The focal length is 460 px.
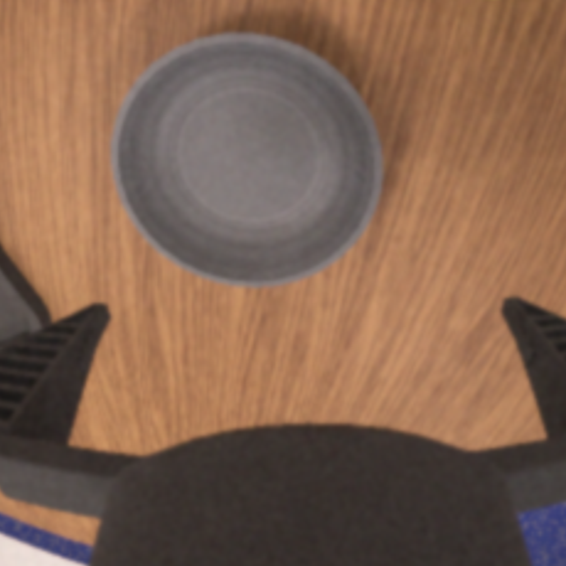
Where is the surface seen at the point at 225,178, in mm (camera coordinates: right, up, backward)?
(-23, 41, -176)

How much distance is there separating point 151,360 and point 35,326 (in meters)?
0.07

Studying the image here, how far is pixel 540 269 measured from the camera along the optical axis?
0.20 meters

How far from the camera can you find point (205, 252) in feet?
0.61

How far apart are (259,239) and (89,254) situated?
88mm

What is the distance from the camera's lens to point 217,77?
149mm

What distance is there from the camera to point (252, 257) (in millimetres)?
189

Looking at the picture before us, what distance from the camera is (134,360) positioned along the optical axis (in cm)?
25.4

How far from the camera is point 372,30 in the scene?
0.14m

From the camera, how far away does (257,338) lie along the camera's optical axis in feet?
0.77

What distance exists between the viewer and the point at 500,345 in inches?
8.91

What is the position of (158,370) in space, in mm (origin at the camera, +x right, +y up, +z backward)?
(-72, -52, -257)

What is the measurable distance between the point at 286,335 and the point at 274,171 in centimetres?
9.1
